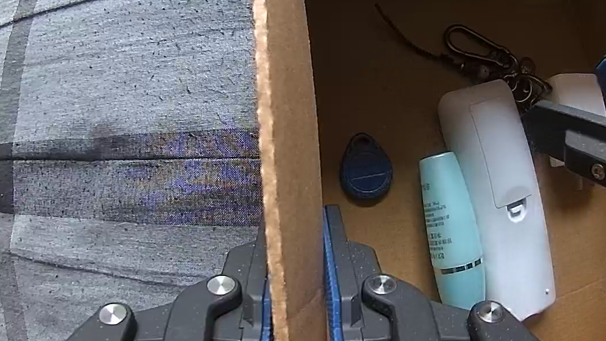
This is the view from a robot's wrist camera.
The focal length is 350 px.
Would choosing the carabiner be an error if the request was for whichever of the carabiner and the blue key fob is further right in the image?
=> no
Plotting raw top-origin pixel (x, y) centers on a standard y-up chart, which point sits nearer the chart's bottom, the teal tube or the carabiner?
=> the carabiner
Which way should the camera pan to push the white remote out of the frame as quickly as possible: right or left?
=> left
Would pulling the white remote to the right bring it closer to the centre of the photo?
=> no
If you pan a magnifier upward starting at the photo's bottom edge, which of the carabiner or the blue key fob does it pass over first?
=> the blue key fob
If a push sent the blue key fob sliding away from the carabiner, which direction would it head from the camera's viewpoint, left or right?
=> left
